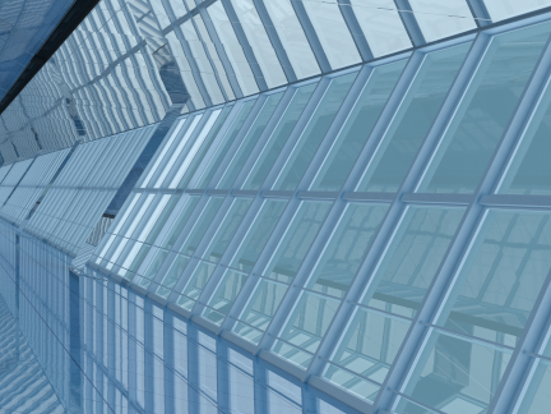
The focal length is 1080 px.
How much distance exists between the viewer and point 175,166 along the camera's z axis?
2502 centimetres

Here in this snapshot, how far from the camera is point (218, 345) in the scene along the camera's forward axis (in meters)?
14.8

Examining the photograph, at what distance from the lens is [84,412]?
23.7 ft

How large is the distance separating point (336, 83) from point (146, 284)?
922cm

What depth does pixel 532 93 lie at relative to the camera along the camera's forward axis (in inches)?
447

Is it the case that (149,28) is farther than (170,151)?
No

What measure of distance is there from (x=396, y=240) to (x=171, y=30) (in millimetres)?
19352

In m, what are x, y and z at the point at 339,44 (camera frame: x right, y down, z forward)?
(0.91, -2.28, 15.25)

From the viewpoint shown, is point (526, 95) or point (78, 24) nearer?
point (526, 95)

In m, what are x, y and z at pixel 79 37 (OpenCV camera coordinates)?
(-2.91, -2.48, 15.97)

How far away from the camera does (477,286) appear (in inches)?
1399

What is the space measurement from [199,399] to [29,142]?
46743 millimetres

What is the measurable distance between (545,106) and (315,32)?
2662 centimetres

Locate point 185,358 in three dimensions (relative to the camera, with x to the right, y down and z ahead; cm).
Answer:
(-94, 150, 1210)

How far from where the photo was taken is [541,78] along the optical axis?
11.4 meters

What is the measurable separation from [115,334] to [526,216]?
26.7 m

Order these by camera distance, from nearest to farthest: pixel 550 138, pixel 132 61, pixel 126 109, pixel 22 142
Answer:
pixel 132 61
pixel 126 109
pixel 550 138
pixel 22 142

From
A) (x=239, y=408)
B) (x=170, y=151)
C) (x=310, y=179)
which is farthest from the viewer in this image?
(x=170, y=151)

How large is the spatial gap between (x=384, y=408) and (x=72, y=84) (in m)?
14.3

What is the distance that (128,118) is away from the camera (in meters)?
33.0

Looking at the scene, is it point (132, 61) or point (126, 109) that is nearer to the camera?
point (132, 61)

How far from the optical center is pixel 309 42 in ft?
50.1

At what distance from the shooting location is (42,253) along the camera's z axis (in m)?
30.7
